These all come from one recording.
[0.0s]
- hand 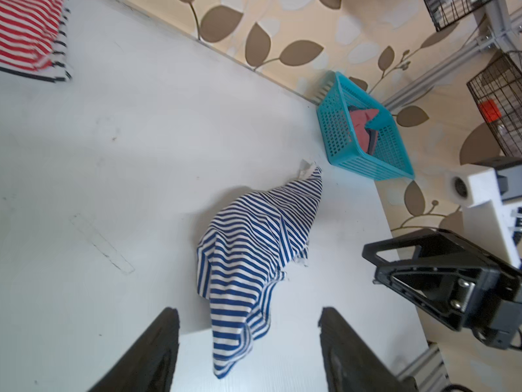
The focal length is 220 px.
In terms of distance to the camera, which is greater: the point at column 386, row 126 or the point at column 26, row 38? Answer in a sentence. For the point at column 386, row 126 versus the point at column 26, row 38, the deeper object is the point at column 386, row 126.
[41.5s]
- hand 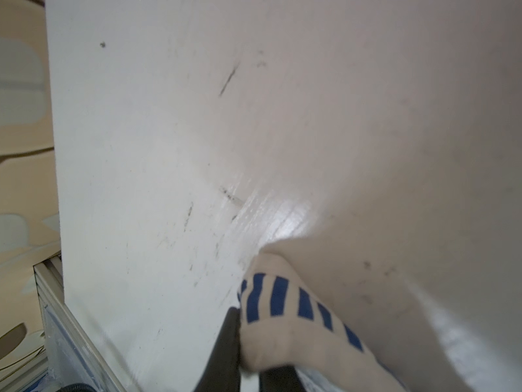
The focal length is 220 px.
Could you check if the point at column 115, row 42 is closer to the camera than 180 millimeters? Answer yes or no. Yes.
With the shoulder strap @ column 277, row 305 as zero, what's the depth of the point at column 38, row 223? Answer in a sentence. Measured from the camera, the point at column 38, row 223 sits behind the shoulder strap @ column 277, row 305 by 207 millimeters.
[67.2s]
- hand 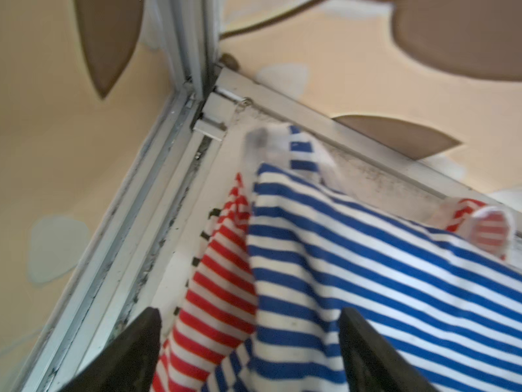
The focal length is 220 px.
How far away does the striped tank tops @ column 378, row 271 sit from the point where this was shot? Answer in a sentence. The depth of the striped tank tops @ column 378, row 271 is 110 millimeters.
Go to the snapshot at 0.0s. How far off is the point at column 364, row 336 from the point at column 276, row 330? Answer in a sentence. distance from the point at column 276, row 330 to the point at column 364, row 336 is roughly 247 millimeters
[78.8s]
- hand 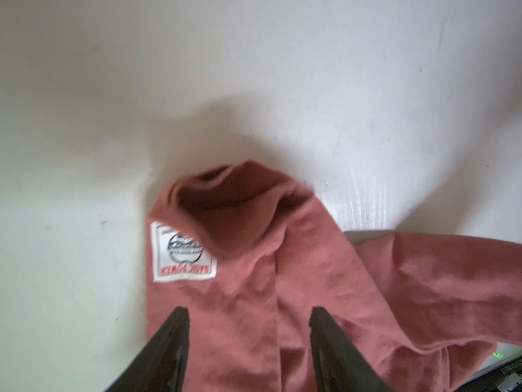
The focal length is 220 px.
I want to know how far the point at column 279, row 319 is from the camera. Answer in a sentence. From where the picture was taken, the point at column 279, row 319 is about 166 millimeters away.
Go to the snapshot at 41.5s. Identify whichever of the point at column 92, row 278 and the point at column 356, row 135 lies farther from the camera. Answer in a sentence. Between the point at column 92, row 278 and the point at column 356, row 135, the object deeper in the scene is the point at column 92, row 278.
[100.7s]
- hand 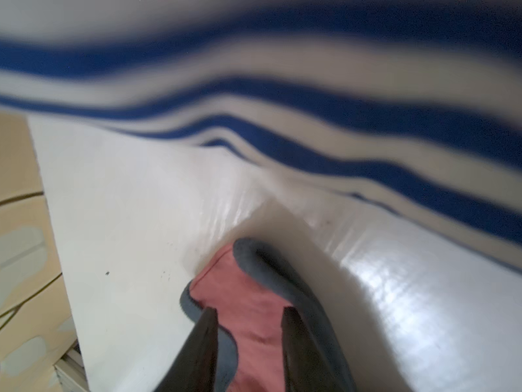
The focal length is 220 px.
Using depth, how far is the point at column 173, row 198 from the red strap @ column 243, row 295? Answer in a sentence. The actual distance between the point at column 173, row 198 and the red strap @ column 243, row 295 is close to 62 millimeters.
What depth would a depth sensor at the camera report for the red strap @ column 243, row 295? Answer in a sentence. The distance from the camera to the red strap @ column 243, row 295 comes out to 114 millimeters.
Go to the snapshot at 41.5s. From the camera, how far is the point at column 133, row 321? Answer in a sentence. As far as I can tell, the point at column 133, row 321 is 196 millimeters from the camera.
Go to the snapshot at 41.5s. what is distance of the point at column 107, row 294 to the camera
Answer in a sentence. The range from the camera to the point at column 107, row 294 is 209 millimeters.
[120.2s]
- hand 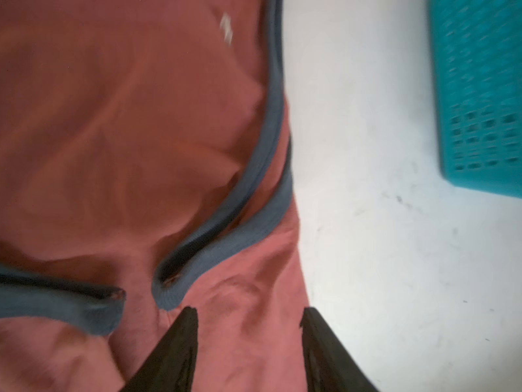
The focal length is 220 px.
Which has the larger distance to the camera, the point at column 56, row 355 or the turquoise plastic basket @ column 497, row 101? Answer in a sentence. From the camera's viewpoint, the farther of the point at column 56, row 355 and the turquoise plastic basket @ column 497, row 101 is the turquoise plastic basket @ column 497, row 101.
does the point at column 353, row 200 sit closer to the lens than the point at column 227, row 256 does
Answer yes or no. No.
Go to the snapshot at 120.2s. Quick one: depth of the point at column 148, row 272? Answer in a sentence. The point at column 148, row 272 has a depth from the camera of 137 millimeters.
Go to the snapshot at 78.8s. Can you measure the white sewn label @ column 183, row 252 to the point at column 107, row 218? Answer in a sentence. A straight line from the white sewn label @ column 183, row 252 to the point at column 107, row 218 would be 50 millimeters long.
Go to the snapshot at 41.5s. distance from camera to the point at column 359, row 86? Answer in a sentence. The distance between the lens and the point at column 359, row 86 is 69 millimeters.
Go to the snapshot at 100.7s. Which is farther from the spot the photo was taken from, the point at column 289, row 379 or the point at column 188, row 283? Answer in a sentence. Of the two, the point at column 289, row 379 and the point at column 188, row 283, the farther is the point at column 188, row 283.
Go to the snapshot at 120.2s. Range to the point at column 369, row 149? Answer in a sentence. As far as I can tell, the point at column 369, row 149 is 206 millimeters from the camera.
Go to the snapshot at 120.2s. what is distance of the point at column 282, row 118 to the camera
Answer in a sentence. Along the camera's viewing axis, the point at column 282, row 118 is 159 millimeters out.
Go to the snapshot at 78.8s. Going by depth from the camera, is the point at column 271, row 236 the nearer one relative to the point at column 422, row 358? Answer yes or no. Yes.
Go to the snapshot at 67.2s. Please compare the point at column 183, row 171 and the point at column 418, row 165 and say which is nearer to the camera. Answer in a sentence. Of the two, the point at column 183, row 171 and the point at column 418, row 165, the one nearest the camera is the point at column 183, row 171.
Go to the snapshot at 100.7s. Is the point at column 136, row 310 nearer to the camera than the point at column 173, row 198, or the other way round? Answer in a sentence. In the comparison between the point at column 173, row 198 and the point at column 136, row 310, the closer to the camera is the point at column 173, row 198.
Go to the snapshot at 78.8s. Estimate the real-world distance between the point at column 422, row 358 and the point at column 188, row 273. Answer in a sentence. Going straight from the point at column 422, row 358 to the point at column 188, row 273 covers 240 millimeters.
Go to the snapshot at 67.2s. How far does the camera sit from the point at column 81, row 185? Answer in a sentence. The scene depth at the point at column 81, row 185 is 151 millimeters.
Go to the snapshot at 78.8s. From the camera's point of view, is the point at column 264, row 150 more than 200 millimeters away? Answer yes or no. No.
